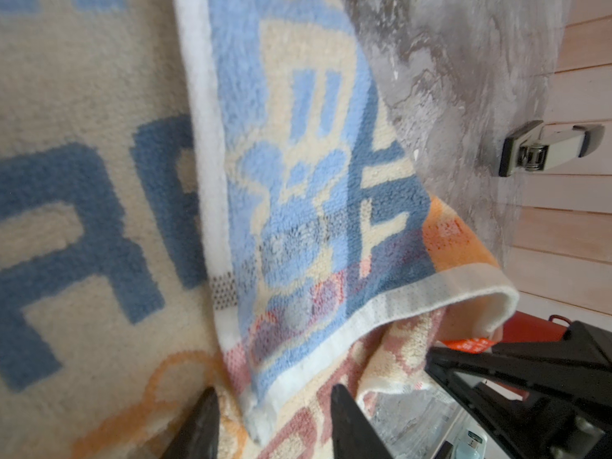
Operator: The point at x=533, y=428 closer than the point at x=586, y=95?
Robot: Yes
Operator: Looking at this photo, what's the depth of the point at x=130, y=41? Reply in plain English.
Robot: 5.8cm.
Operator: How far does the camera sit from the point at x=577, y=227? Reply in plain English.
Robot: Looks like 48.0cm.
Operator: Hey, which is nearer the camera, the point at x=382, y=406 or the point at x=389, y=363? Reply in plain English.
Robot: The closer one is the point at x=389, y=363.
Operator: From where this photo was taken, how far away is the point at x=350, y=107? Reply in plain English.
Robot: 10.3cm or so.
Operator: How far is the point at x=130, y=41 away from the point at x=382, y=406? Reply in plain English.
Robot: It's about 24.2cm.
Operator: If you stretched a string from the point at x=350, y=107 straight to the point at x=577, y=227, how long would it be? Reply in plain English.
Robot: approx 54.8cm
